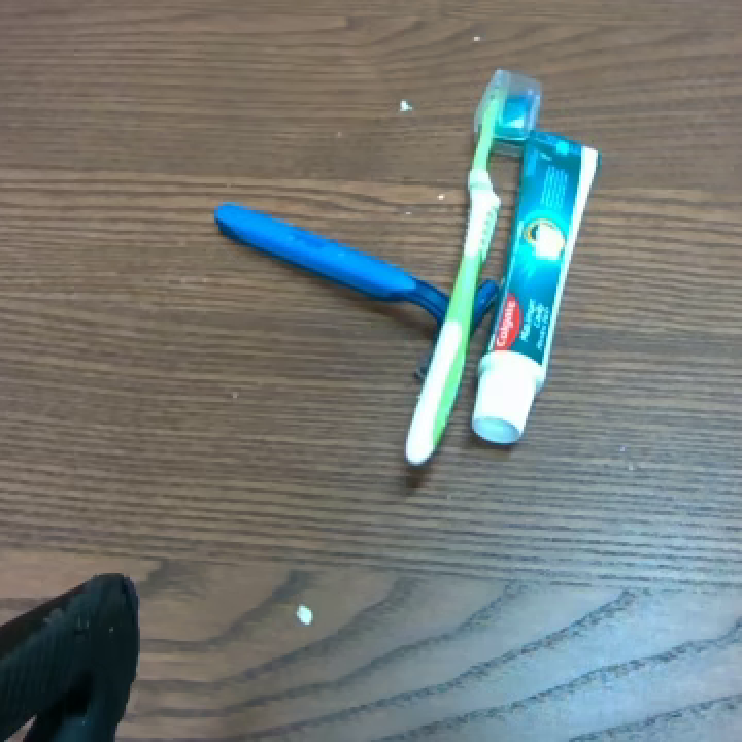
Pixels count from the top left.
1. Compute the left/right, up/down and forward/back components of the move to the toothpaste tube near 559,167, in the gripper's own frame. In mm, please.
34 mm right, then 29 mm up, then 199 mm forward
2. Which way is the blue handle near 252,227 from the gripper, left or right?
Left
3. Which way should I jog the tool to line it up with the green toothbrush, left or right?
Right
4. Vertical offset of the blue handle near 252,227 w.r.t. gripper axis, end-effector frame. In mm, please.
12 mm up
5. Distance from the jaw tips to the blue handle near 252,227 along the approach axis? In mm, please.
175 mm
